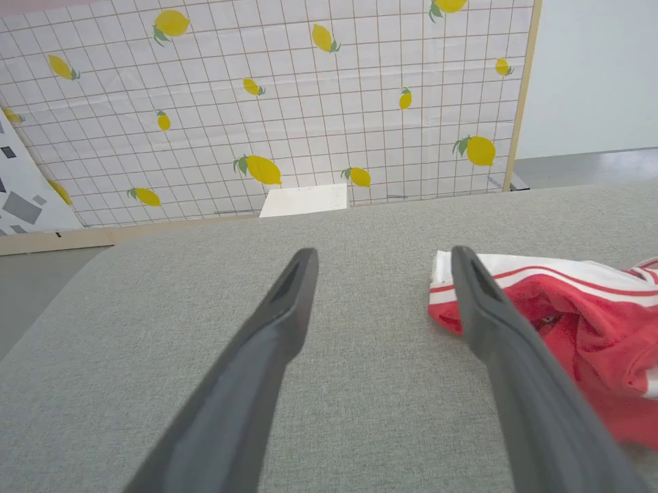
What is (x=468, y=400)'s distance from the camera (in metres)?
0.209

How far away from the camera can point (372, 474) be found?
7.52 inches

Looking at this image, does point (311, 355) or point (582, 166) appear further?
point (582, 166)

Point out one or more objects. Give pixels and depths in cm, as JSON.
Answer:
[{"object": "lemon-print grid panel", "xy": [262, 103], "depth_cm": 81.1}, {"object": "garment", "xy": [618, 322], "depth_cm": 15.2}]

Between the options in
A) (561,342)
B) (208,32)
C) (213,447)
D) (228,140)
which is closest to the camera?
(213,447)

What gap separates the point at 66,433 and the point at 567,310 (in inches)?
13.20

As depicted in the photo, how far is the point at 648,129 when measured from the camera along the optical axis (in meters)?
0.959

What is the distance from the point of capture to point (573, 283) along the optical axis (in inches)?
6.65

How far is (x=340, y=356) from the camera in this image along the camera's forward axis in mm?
252

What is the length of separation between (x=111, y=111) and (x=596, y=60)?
4.315 feet

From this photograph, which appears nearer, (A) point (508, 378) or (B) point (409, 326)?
(A) point (508, 378)

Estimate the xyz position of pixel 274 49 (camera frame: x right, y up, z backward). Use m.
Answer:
(-0.119, 0.436, -0.736)

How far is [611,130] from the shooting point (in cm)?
97.3

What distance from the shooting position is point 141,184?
97.2cm

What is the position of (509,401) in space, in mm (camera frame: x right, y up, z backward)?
(36, -31, -64)

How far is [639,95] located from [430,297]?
3.982ft

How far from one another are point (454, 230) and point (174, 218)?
0.906 m

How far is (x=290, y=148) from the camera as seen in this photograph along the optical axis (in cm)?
88.0
